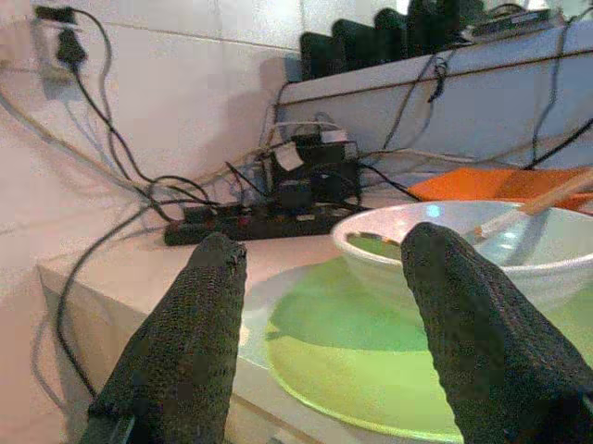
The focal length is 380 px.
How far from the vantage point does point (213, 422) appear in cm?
6.9

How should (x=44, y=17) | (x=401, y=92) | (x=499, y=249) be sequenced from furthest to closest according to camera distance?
(x=401, y=92) > (x=44, y=17) > (x=499, y=249)

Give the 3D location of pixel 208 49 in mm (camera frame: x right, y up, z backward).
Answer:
(-175, 335, -715)

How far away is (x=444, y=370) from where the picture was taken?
0.077 metres

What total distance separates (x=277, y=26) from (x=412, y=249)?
868 mm

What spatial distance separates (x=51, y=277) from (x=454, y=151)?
63.2 centimetres

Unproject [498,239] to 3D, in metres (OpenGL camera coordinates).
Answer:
(0.142, -0.012, -0.264)

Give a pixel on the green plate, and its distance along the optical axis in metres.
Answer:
(371, 370), 0.214 metres

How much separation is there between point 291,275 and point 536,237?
219 mm

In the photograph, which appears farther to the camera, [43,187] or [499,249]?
[43,187]

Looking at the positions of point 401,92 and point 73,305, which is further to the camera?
point 401,92

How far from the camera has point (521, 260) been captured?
25.1 centimetres

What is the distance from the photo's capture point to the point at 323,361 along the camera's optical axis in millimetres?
222

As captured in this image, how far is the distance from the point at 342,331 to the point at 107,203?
0.481 metres

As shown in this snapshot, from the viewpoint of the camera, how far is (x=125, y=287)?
41.5 cm

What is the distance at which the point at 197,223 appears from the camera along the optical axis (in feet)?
1.794

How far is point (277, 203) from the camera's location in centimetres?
53.3

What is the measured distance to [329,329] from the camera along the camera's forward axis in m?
0.254
